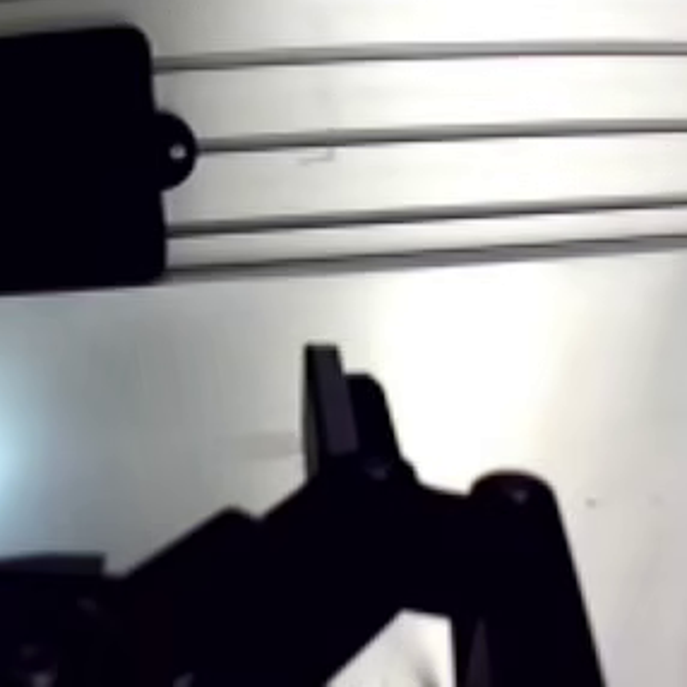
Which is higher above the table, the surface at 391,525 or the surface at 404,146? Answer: The surface at 391,525 is higher.
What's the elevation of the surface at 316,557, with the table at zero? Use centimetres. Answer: Its height is 44.4 centimeters.
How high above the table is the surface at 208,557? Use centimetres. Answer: It's 44.6 centimeters up.
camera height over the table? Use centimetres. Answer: The camera is at 53.2 centimeters.
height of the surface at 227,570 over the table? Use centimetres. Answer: It's 44.9 centimeters up.
